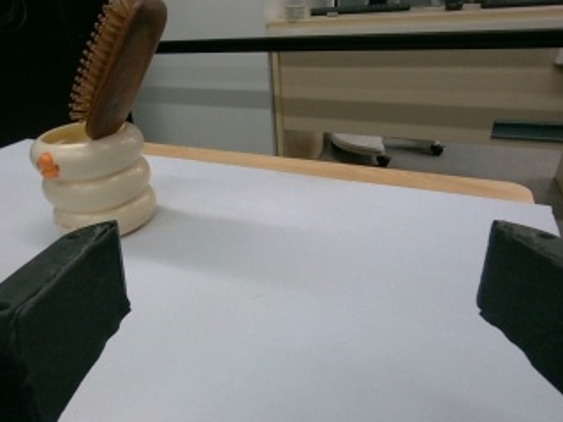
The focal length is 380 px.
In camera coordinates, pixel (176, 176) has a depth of 50 centimeters.
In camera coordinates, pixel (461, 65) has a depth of 126 centimeters.
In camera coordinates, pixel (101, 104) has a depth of 31 centimeters.
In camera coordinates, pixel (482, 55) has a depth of 122 centimeters.
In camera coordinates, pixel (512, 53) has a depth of 119 centimeters.
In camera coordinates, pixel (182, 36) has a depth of 154 centimeters.
